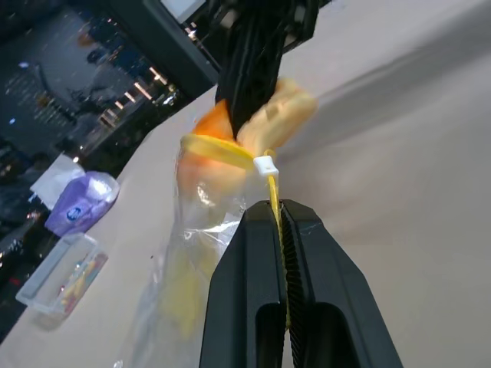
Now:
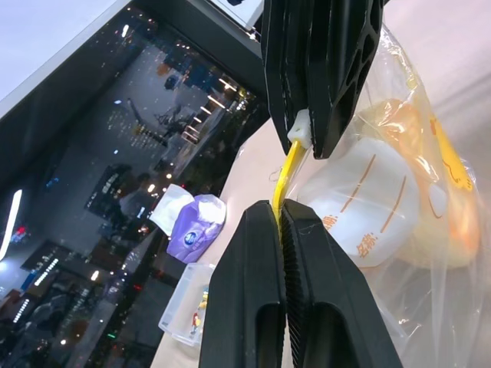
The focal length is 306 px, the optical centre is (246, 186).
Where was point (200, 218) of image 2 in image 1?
[89, 194]
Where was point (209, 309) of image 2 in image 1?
on the gripper
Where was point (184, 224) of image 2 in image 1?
[69, 198]
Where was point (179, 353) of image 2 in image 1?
[34, 328]
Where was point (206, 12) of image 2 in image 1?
out of view
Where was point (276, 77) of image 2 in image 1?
moved
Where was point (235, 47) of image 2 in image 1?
[162, 36]
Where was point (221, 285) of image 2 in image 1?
on the gripper
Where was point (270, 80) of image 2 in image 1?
moved
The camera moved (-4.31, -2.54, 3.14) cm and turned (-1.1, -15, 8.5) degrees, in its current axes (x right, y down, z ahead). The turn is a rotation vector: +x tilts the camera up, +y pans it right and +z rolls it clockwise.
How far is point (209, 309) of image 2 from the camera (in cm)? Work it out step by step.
Match in image 1: it moves with the camera, so can't triangulate
Depth by eye ≈ 6.0 cm
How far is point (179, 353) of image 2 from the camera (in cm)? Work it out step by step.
Match in image 1: (34, 328)
Lens distortion: small
Without the rotation = (34, 328) rotated by (1.1, 15, -8.5) degrees = (156, 325)
Disparity in y = 325 − 353 = -28 px
Pixels from centre = 325 − 186 = 139 px
Depth = (focal length × move down − pixels from centre × move ahead) ÷ disparity = (306 × (-2.54) − 139 × 3.14) ÷ (-28) = (-777.24 − 436.46) ÷ (-28) = -1213.7 ÷ (-28) = 43.3 cm
